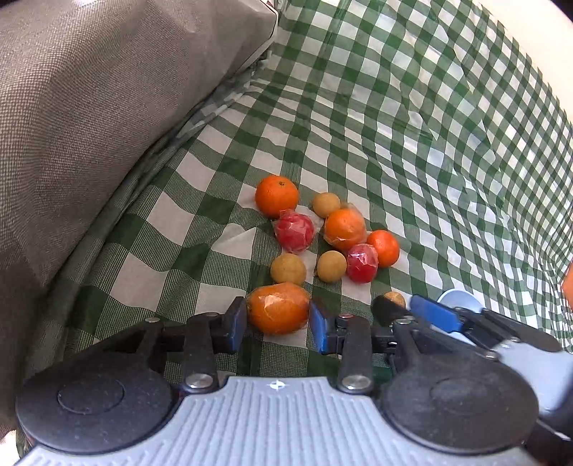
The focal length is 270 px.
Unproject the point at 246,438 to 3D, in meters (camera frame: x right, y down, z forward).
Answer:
(-0.007, 0.040, 0.042)

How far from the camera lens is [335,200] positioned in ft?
0.821

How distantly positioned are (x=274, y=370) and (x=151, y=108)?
191 millimetres

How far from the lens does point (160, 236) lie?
17.1 centimetres

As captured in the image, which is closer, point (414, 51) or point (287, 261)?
point (287, 261)

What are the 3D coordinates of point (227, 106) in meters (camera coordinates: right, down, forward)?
(-0.063, -0.162, 0.294)

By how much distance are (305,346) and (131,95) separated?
0.652ft

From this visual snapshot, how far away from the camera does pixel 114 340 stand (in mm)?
72

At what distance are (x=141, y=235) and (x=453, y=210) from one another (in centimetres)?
50.2

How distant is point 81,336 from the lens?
0.104 metres

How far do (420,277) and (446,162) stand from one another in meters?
0.298

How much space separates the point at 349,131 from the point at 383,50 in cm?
20.0

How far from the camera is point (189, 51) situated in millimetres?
151

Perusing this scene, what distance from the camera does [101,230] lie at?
0.142m

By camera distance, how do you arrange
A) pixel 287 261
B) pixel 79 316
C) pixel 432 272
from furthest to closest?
pixel 432 272
pixel 287 261
pixel 79 316

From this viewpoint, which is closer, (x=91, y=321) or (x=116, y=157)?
(x=91, y=321)

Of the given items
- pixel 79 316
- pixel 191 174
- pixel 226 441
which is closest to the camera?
pixel 226 441

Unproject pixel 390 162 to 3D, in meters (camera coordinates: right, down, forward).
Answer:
(0.187, -0.128, 0.410)

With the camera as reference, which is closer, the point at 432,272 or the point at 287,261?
the point at 287,261

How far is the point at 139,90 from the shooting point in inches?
5.04

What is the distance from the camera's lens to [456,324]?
16.5 cm

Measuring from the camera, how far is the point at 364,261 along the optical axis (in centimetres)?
21.9

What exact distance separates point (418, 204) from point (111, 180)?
39.4 cm
